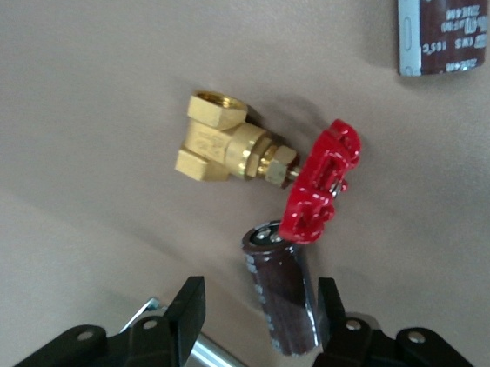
Query: The length of the red valve @ [335, 152] is what in centimeters? Just the number.
Result: 4.8
Query: how far away is the brass valve @ [221, 146] from the camera in this shot
(in centimeters) Just the number.
Result: 13.7
Query: From this vantage point, how far off is the dark cylindrical electrolytic capacitor @ [444, 23] in centimeters? Just the number.
Result: 10.9
